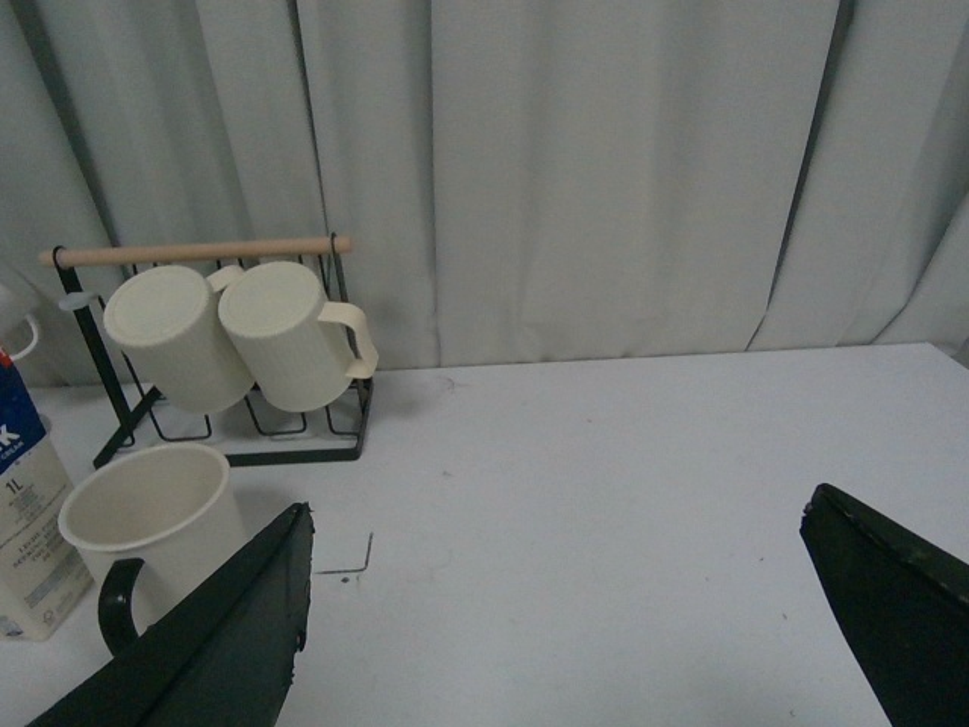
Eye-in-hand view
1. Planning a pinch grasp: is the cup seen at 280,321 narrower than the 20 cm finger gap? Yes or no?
Yes
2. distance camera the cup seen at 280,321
42.1 cm
